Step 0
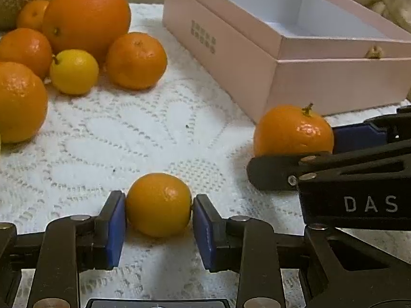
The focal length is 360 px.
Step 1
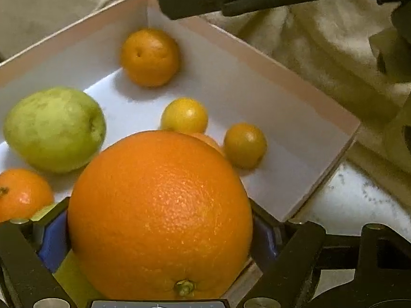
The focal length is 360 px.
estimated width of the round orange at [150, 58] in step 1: 49 mm
